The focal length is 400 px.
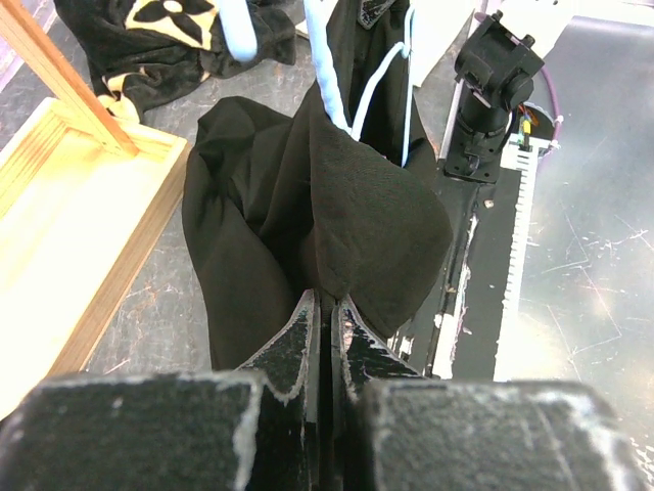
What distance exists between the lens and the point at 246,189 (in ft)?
1.484

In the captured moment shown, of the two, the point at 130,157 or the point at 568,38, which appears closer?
the point at 130,157

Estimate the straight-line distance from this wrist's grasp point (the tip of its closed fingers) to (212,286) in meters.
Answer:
0.244

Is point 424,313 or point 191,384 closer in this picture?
point 191,384

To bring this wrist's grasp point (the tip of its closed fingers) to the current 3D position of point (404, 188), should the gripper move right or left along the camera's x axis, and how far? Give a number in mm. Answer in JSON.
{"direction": "right", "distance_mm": 25}

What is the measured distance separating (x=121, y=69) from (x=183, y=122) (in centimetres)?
12.2

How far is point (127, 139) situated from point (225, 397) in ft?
1.960

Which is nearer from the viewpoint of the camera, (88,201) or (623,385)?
(623,385)

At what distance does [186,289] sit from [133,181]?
183 mm

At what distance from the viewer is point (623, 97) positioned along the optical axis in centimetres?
56.7

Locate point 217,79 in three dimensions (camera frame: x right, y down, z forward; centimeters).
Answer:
(-18.3, -26.1, 62.6)

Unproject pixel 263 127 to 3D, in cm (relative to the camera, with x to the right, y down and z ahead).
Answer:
(-9.0, -15.0, 51.0)

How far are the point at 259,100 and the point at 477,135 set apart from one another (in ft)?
1.061

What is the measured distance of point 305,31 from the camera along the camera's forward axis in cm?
63.3

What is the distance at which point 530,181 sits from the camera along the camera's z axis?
523 millimetres

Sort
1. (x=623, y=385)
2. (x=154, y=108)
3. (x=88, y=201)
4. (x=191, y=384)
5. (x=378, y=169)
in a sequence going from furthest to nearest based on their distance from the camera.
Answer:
1. (x=154, y=108)
2. (x=88, y=201)
3. (x=623, y=385)
4. (x=378, y=169)
5. (x=191, y=384)

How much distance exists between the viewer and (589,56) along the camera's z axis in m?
0.601

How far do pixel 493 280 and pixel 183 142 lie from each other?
0.425 metres

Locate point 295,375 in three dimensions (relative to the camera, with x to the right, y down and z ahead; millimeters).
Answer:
(-7, 24, 74)

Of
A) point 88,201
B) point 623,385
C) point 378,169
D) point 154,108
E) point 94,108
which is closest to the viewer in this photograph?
point 378,169

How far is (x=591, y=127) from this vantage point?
21.67 inches

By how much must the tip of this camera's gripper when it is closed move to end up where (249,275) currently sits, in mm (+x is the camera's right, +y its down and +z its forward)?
(-69, 7, 193)

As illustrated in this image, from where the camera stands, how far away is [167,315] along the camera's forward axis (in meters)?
0.482

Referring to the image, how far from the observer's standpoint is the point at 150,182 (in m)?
0.550

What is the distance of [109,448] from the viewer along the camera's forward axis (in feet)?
0.099

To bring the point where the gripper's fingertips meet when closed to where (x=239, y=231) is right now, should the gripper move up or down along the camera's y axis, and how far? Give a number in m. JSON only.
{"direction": "up", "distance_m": 0.032}

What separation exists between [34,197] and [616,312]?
76.3cm
